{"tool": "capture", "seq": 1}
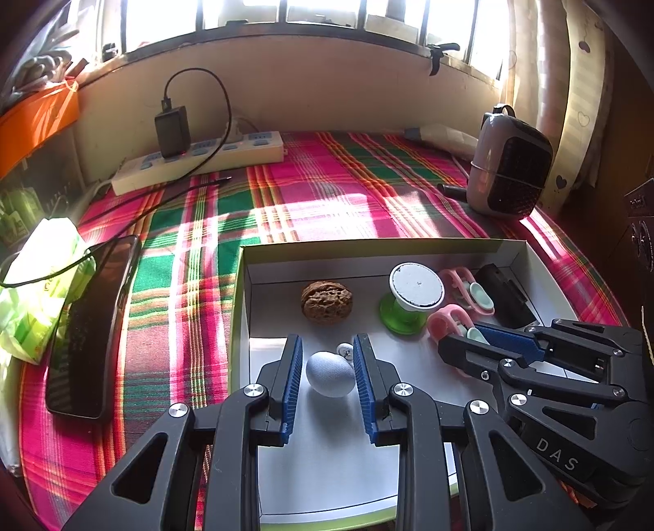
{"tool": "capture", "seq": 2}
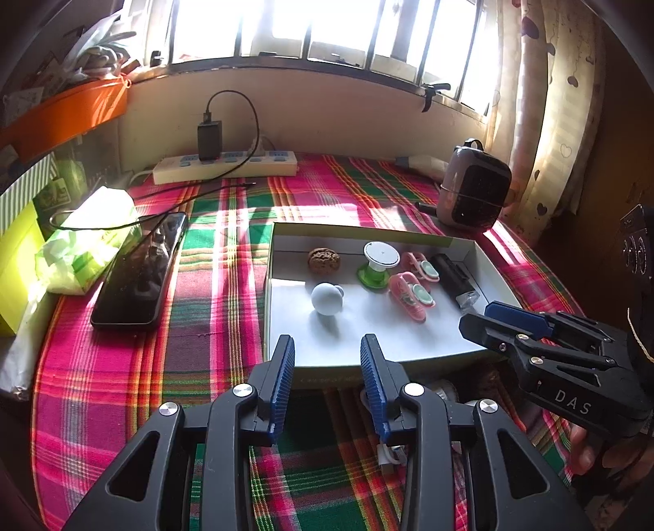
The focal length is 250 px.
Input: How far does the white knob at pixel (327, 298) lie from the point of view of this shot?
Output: 19.3 centimeters.
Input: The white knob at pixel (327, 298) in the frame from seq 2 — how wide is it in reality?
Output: 2.5 centimeters.
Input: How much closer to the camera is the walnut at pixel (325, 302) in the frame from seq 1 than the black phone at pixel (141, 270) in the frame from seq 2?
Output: 6.2 centimeters.
